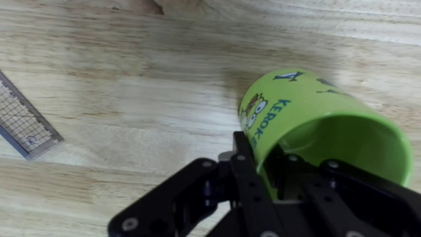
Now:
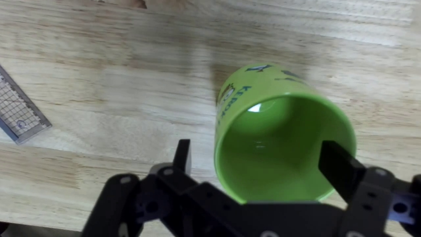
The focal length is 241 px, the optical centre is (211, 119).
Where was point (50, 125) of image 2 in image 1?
[62, 139]
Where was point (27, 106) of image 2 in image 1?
[37, 121]
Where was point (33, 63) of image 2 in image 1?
[42, 75]
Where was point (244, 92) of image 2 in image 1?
[284, 107]
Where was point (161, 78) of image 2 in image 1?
[179, 87]
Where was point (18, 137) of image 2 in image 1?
[29, 153]
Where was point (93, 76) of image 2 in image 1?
[107, 87]
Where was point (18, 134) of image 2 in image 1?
[28, 150]
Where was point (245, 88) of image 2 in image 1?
[283, 102]
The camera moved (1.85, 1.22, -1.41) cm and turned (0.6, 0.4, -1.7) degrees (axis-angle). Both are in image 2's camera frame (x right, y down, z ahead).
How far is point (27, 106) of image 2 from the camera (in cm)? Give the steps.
Same point in image 1: (37, 121)
Lens distortion: small
With the camera's turn undone = (37, 121) rotated by (-0.6, -0.4, 1.7) degrees = (34, 118)
Parallax in y = 118 - 106 = 12 px
Pixels from centre = 118 - 119 = -1 px
Depth = (focal length * move down - pixels from centre * move ahead) / parallax = (241 * 1.22 - (-1) * (-1.41)) / 12 = (294.02 - 1.41) / 12 = 292.61 / 12 = 24.4 cm
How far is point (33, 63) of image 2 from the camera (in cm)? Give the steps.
Same point in image 1: (42, 75)
Lens distortion: small
With the camera's turn undone = (42, 75) rotated by (-0.6, -0.4, 1.7) degrees = (41, 72)
Parallax in y = 72 - 63 = 9 px, too small to triangulate
Estimated depth ~ 22.5 cm
